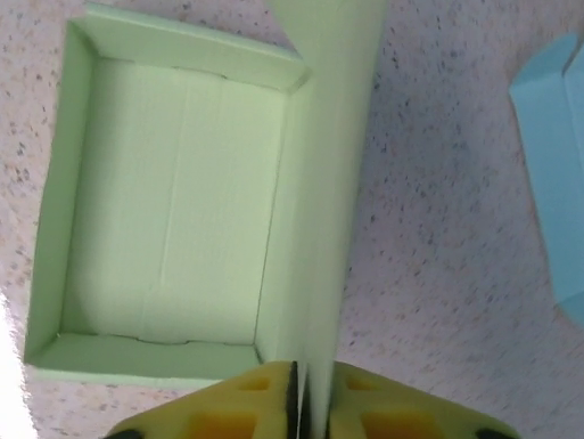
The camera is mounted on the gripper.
Q1. How far is the surface at x=547, y=104 from where the picture was taken, in inches?
A1. ~11.0 inches.

Q2. How far is the surface at x=478, y=216 from where the picture was taken, in inches?
A2. ~10.9 inches.

Q3. How far is the surface at x=327, y=403 from where the picture was taken, in inches?
A3. ~2.7 inches.

Q4. How far is the surface at x=198, y=373 from where the picture was taken, in inches?
A4. ~8.2 inches.

Q5. How far is the surface at x=251, y=34 from where the picture was taken, in inches?
A5. ~9.2 inches.

Q6. How far is the surface at x=32, y=244 from where the picture was taken, in inches?
A6. ~8.6 inches.

Q7. Give the depth of the surface at x=554, y=29 relative to the camera. [inches]
A7. ~11.0 inches.

